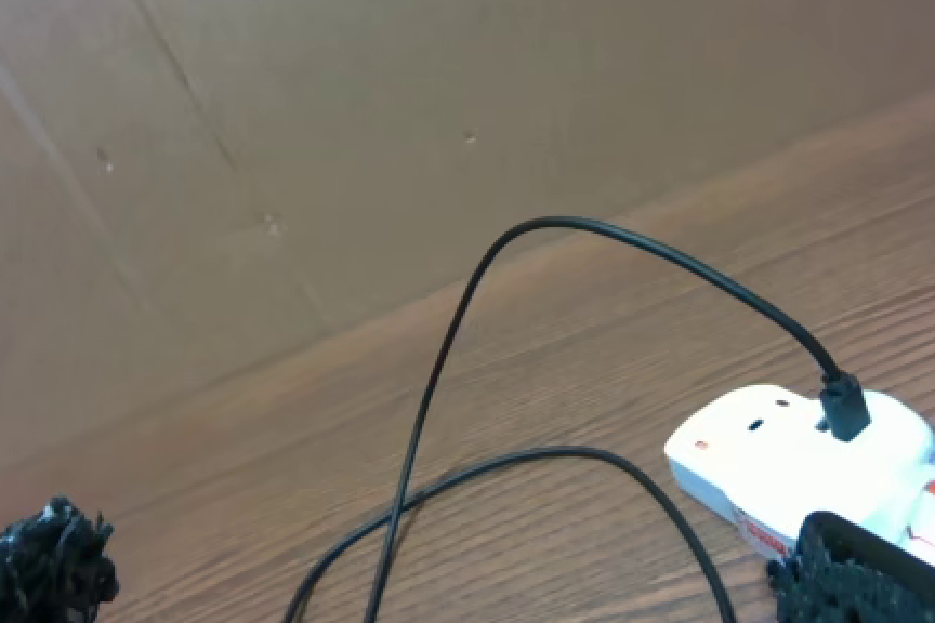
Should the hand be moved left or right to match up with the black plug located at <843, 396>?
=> right
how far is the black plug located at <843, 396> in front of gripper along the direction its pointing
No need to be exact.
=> 13 cm
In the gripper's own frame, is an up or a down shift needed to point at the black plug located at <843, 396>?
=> down
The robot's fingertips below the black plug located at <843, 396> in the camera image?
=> yes
